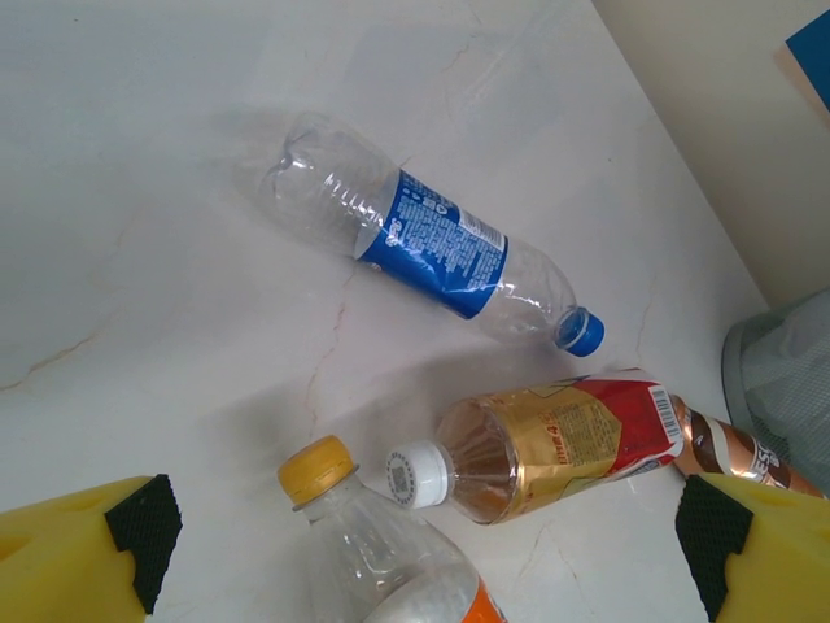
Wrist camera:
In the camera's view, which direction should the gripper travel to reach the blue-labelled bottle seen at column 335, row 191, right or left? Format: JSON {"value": "left"}
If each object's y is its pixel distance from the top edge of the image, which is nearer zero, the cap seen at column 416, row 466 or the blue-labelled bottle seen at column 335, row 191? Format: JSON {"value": "the blue-labelled bottle"}
